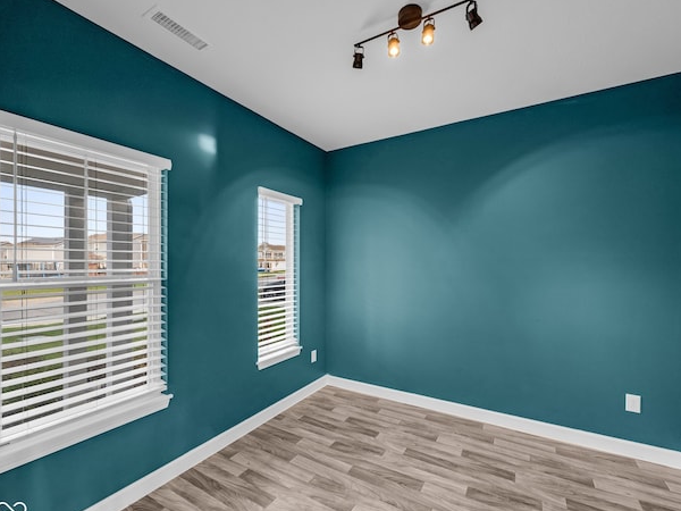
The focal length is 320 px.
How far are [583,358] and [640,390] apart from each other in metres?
0.38

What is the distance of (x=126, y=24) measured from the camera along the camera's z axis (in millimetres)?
1833

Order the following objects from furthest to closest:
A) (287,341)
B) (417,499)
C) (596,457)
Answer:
(287,341) > (596,457) > (417,499)

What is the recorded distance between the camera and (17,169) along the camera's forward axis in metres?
1.55

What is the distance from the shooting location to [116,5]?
1.70 meters

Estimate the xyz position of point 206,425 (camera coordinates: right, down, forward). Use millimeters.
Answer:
(-1007, 1273, 2386)

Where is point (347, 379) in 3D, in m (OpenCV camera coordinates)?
(0.09, 1.43, 3.65)

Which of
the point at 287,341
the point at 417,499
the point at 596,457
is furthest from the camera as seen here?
the point at 287,341

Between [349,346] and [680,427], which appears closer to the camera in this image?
[680,427]

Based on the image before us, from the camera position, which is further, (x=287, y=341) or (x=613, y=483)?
(x=287, y=341)

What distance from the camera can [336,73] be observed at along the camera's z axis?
232 cm

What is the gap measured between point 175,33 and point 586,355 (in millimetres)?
3630

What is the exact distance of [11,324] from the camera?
4.97 feet

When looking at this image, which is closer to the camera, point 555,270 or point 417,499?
point 417,499

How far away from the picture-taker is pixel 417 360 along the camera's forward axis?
324 cm

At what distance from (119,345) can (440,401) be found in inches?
108

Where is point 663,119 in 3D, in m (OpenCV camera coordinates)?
(2.33, -0.97, 2.31)

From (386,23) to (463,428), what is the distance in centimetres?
310

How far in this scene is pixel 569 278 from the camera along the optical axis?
2.58 meters

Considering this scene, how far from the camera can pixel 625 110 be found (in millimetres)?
2415

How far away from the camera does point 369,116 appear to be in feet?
9.78

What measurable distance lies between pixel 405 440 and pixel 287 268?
192cm

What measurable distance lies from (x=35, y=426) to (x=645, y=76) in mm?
4333
